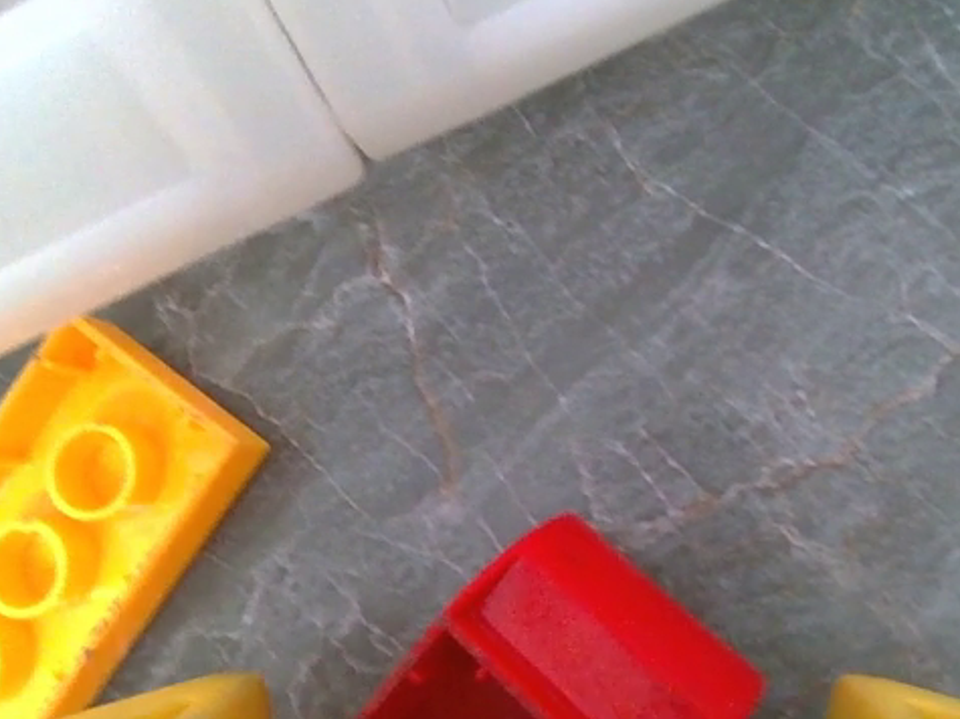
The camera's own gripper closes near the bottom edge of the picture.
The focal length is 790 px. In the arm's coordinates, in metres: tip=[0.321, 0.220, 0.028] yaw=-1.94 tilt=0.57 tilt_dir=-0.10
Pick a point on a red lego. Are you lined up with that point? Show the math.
Red lego: pixel (554, 717)
Where the gripper would land: (551, 714)
Gap right in the picture ≈ 0.003 m
Gap up in the picture ≈ 0.004 m
Picture right, in the arm's axes = (cos(yaw), sin(yaw)) = (cos(-1.94), sin(-1.94)) = (-0.361, -0.933)
Picture up, in the arm's axes = (-sin(yaw), cos(yaw)) = (0.933, -0.361)
Move = gap right × picture right + gap up × picture up = 0.003 × (-0.361, -0.933) + 0.004 × (0.933, -0.361) = (0.003, -0.004) m
Goal = tip + move = (0.321, 0.220) + (0.003, -0.004) = (0.324, 0.216) m
Length of the move = √(0.003² + (-0.004)²) = 0.005 m
Lined up (within 0.02 m)? 0.005 < 0.02, so yes
